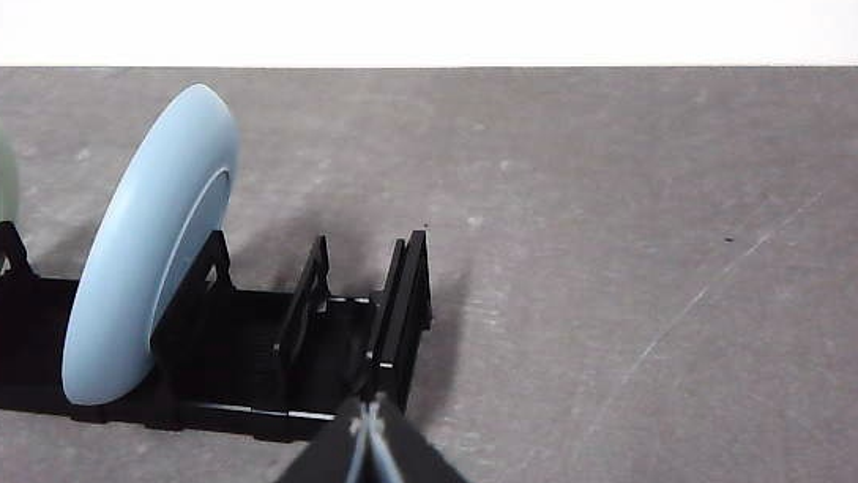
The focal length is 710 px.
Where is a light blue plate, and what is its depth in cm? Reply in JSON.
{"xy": [172, 194], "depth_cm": 34.8}
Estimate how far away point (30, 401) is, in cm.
46.2
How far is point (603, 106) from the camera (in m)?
0.692
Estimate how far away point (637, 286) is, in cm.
50.1
